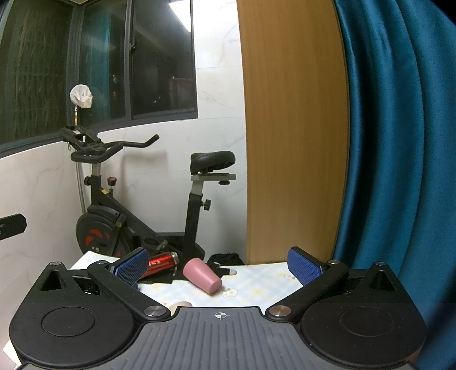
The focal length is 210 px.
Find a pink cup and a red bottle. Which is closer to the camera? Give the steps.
Pink cup: pixel (203, 275), depth ≈ 55.4 cm
Red bottle: pixel (162, 261), depth ≈ 61.9 cm
Compare the depths: 55.4 < 61.9
Answer: pink cup
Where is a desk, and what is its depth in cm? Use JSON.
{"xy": [256, 280], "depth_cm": 59.5}
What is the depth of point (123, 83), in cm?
117.5
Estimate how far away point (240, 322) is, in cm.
5.3
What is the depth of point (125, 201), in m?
1.308
